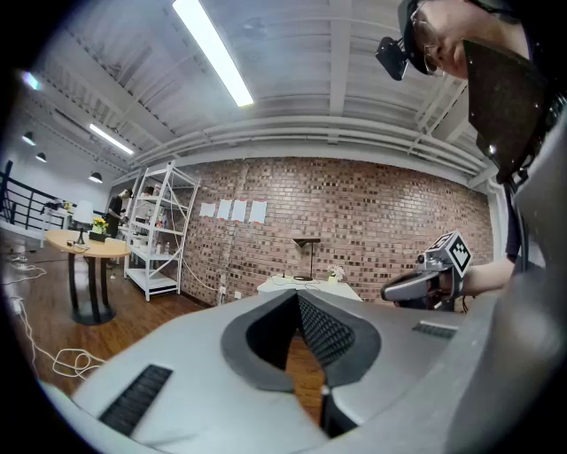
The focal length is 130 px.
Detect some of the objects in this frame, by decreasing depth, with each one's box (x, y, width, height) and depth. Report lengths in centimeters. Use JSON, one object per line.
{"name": "white paper sheet", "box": [199, 203, 17, 14], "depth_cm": 185.1}
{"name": "white paper sheet", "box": [217, 200, 15, 20], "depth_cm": 182.4}
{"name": "white paper sheet", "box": [231, 200, 16, 23], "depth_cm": 176.7}
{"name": "white paper sheet", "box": [249, 200, 18, 23], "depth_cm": 173.0}
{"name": "white flower", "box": [328, 265, 17, 16], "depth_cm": 129.5}
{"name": "white table", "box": [258, 276, 104, 25], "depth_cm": 107.7}

